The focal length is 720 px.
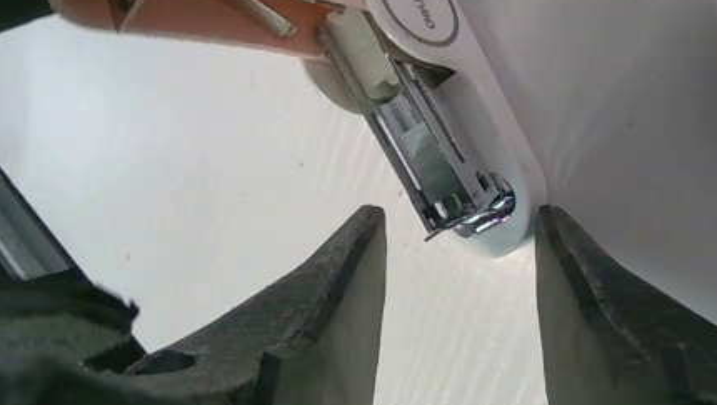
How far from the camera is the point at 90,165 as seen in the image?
30.3 centimetres

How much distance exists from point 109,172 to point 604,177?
0.695 ft

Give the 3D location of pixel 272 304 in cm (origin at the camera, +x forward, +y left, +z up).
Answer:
(9.8, 1.1, -1.3)

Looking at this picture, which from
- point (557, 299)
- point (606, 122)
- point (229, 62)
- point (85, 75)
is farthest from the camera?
point (85, 75)

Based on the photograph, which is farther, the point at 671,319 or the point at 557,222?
the point at 557,222

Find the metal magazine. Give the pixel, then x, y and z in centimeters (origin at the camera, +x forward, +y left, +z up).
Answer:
(432,162), at (13.9, -1.5, 0.8)

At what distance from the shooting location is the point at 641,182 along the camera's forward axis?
131 mm

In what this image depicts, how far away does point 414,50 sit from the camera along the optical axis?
0.440 feet

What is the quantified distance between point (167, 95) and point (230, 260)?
0.060 m

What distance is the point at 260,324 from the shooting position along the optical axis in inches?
3.58

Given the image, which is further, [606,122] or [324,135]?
[324,135]

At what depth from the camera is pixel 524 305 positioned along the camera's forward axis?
158 millimetres

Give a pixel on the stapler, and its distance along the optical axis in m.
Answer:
(447,95), 0.141 m

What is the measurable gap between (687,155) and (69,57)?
0.822ft

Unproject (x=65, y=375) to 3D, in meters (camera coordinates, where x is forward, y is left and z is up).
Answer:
(0.039, 0.014, -0.008)

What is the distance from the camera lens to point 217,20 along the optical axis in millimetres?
134

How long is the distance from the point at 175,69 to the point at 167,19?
0.116 m

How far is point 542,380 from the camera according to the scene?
15.9 centimetres

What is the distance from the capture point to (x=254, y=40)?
0.140 metres
